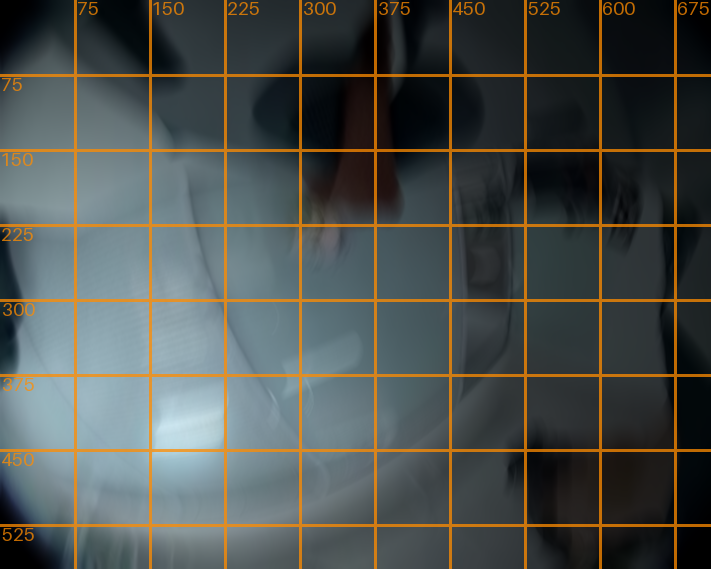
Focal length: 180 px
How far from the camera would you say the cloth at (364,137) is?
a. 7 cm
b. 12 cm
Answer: a
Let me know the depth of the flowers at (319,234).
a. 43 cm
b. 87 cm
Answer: a
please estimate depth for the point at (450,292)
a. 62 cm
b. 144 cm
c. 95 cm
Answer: c
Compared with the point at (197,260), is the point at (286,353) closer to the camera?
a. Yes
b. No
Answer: b
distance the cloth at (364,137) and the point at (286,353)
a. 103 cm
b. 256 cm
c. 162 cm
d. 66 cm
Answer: d
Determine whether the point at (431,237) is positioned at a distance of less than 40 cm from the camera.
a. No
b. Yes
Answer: a
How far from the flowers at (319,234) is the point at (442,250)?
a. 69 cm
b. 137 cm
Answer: a
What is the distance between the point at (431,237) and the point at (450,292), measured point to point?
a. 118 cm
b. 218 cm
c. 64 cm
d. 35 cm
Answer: d
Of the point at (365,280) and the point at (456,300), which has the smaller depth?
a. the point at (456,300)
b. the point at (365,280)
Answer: b
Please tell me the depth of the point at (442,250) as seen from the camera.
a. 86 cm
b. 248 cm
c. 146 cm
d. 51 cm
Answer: a
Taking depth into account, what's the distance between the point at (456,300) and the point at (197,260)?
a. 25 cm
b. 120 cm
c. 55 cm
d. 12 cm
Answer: b
